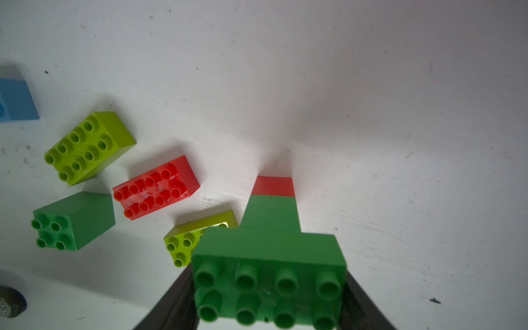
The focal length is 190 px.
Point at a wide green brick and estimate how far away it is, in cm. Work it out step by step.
Location: (72, 221)
Endpoints: (65, 198), (84, 245)
Size in pixels = sqrt((84 - 65)^2 + (245 - 198)^2) = 51 px
Real size: about 4.1 cm
Depth = focal length * real size / size in pixels = 190 * 4.1 / 51 = 15.3 cm
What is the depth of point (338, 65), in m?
0.135
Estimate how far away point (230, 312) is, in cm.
7.2
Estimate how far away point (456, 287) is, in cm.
18.2
